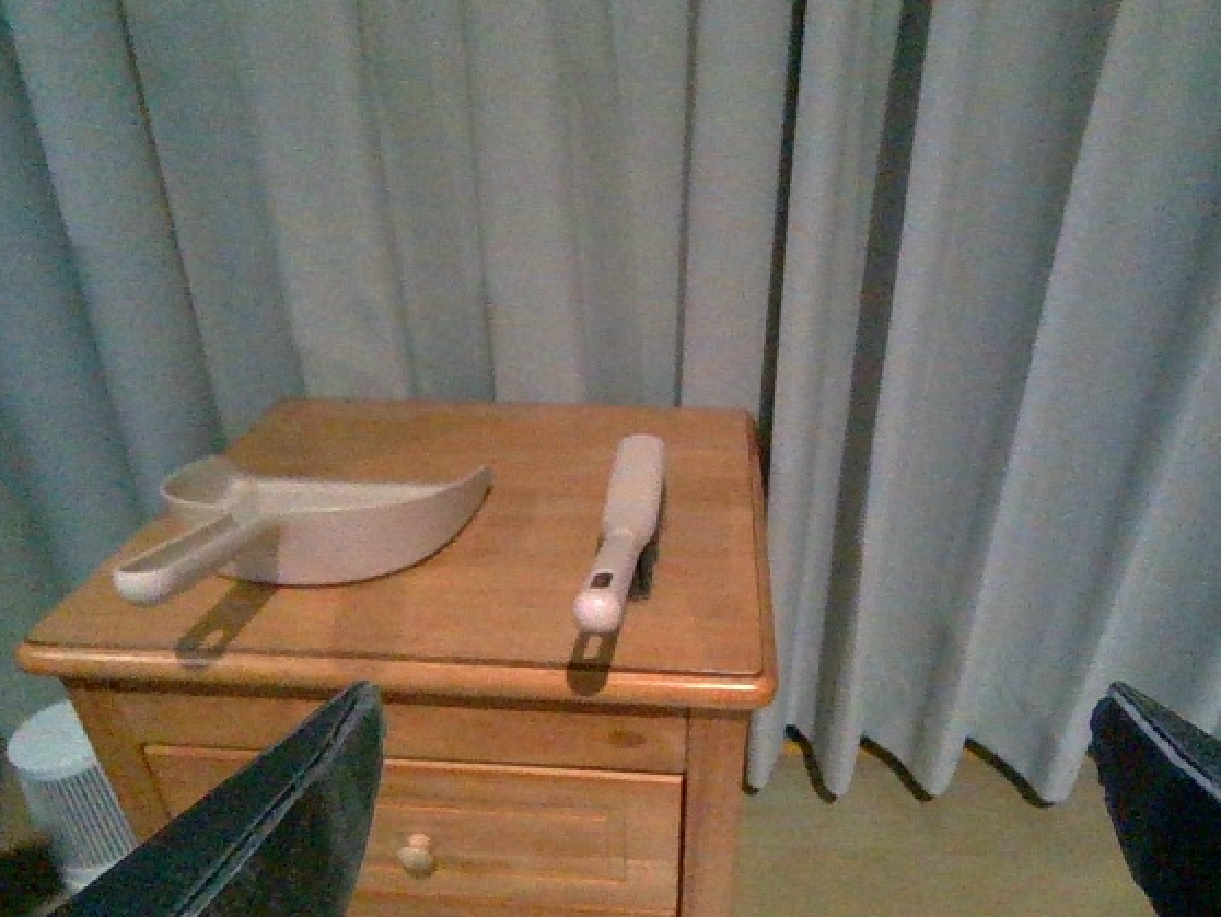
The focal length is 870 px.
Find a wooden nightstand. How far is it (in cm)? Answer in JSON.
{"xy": [552, 859], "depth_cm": 62.2}
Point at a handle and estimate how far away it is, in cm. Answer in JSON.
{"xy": [171, 565], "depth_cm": 45.8}
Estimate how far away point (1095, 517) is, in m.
0.90
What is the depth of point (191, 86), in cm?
73.3
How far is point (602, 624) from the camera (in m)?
0.43
